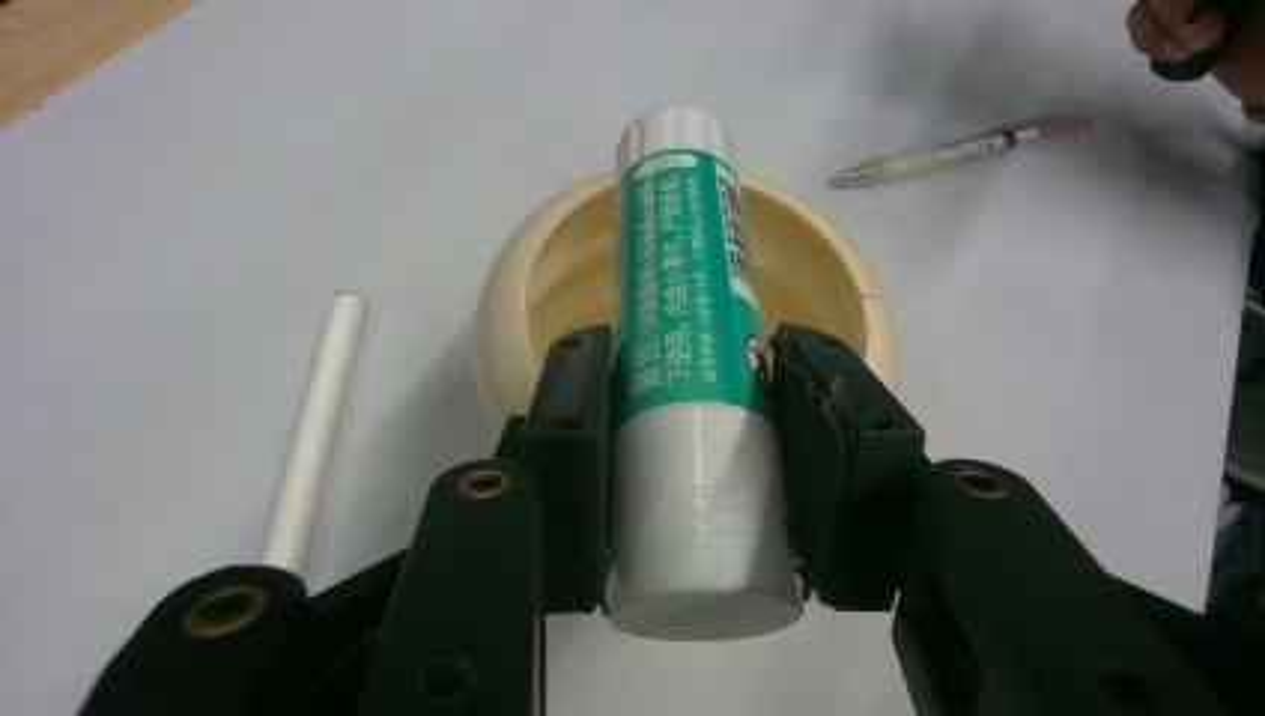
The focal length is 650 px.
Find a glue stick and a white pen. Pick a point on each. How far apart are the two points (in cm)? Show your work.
Glue stick: at (699, 589), depth ~ 8.0 cm
White pen: at (914, 162), depth ~ 30.0 cm
Difference in the image plane ~ 17.1 cm
Depth difference = 30.0 - 8.0 = 22.0 cm
Total distance = sqrt(difference in the image plane**2 + depth difference**2) = sqrt(17.1**2 + 22.0**2) = 27.9 cm
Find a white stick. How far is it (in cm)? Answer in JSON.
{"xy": [296, 508], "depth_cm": 21.1}
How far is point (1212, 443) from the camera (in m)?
0.261
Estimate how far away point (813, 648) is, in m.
0.209
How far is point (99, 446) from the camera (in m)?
0.217
